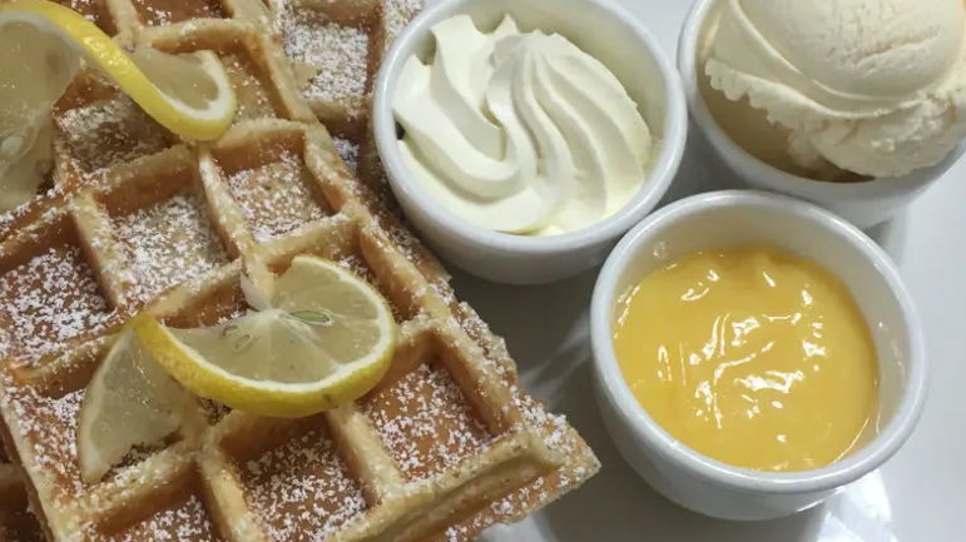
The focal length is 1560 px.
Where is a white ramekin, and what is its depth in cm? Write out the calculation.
Position in the image: (796, 240)
Opposite edges: (709, 515), (801, 202)
Size in pixels = sqrt((801 - 709)**2 + (515 - 202)**2) = 326 px
Actual size ~ 6.9 cm
Distance = focal length * actual size / size in pixels = 1560 * 6.9 / 326 = 33.0 cm
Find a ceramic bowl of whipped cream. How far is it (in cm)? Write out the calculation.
Position in the image: (526, 128)
Opposite edges: (375, 120), (683, 134)
Size in pixels = sqrt((683 - 375)**2 + (134 - 120)**2) = 308 px
Actual size ~ 6.9 cm
Distance = focal length * actual size / size in pixels = 1560 * 6.9 / 308 = 34.9 cm
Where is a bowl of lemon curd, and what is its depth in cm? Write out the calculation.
Position in the image: (754, 353)
Opposite edges: (602, 273), (908, 432)
Size in pixels = sqrt((908 - 602)**2 + (432 - 273)**2) = 345 px
Actual size ~ 7.4 cm
Distance = focal length * actual size / size in pixels = 1560 * 7.4 / 345 = 33.5 cm
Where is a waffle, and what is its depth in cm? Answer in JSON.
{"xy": [186, 269], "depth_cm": 32.9}
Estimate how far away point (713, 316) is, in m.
0.34
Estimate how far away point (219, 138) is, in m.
0.33
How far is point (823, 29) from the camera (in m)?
0.33
